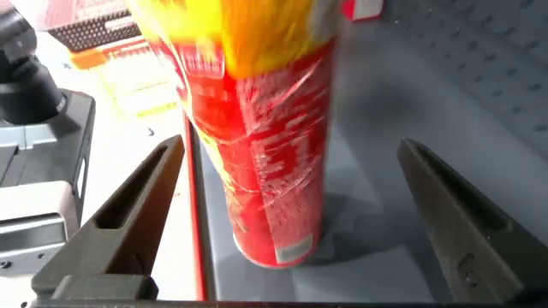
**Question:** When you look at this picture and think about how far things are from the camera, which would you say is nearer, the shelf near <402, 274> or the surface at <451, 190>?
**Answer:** surface at <451, 190>

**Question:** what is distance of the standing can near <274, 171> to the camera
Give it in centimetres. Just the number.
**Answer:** 10.9

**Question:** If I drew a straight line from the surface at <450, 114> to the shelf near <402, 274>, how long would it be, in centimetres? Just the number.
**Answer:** 18.1

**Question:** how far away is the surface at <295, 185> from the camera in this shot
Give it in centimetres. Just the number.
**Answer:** 12.0

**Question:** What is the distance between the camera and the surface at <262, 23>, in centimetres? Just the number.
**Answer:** 6.6

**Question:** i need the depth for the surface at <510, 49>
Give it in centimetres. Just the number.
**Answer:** 24.6

